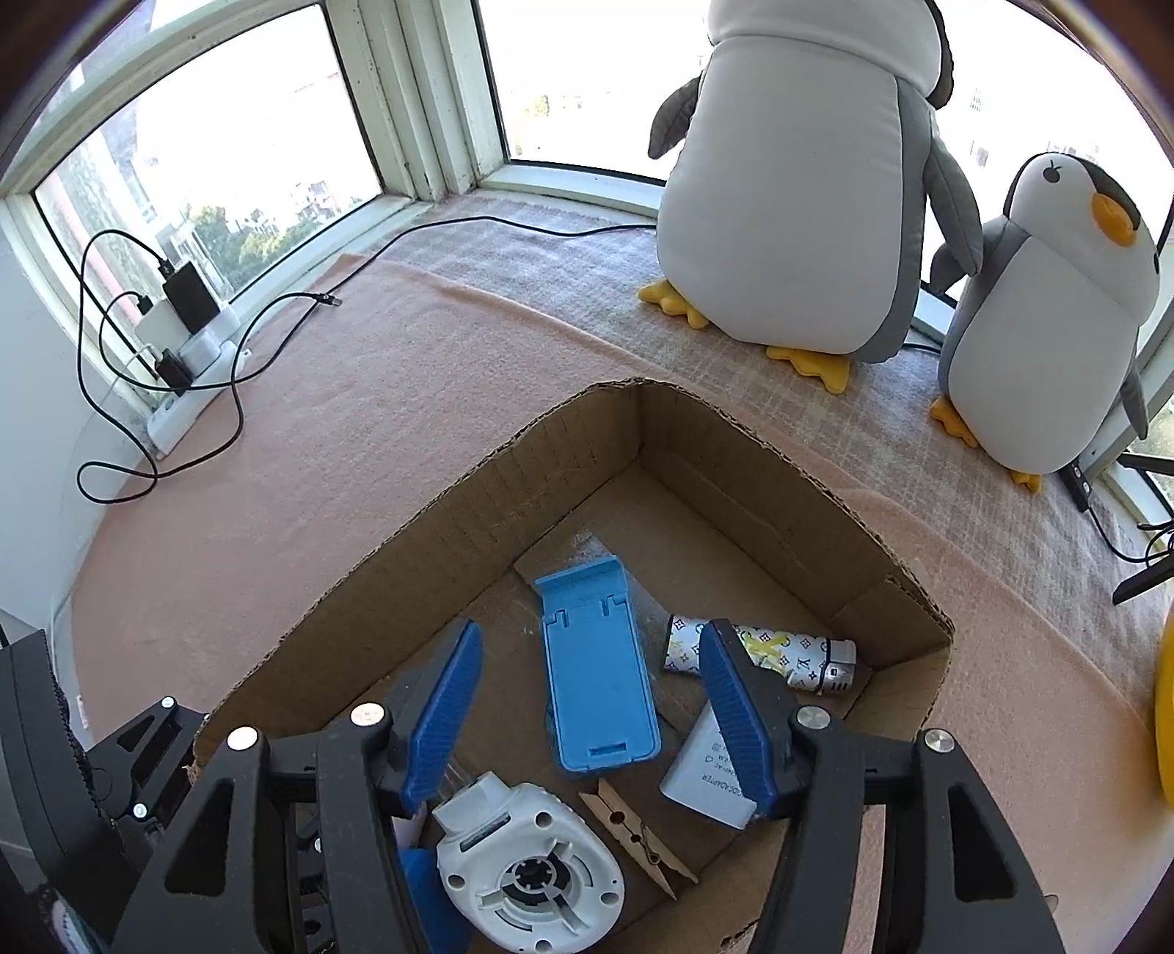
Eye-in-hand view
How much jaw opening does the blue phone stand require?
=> About 37 millimetres.
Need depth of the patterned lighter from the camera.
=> Somewhere near 161 millimetres.
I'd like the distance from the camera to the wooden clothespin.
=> About 143 millimetres.
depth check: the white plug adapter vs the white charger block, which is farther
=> The white charger block is the more distant one.
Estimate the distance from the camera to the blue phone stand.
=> Its depth is about 159 millimetres.
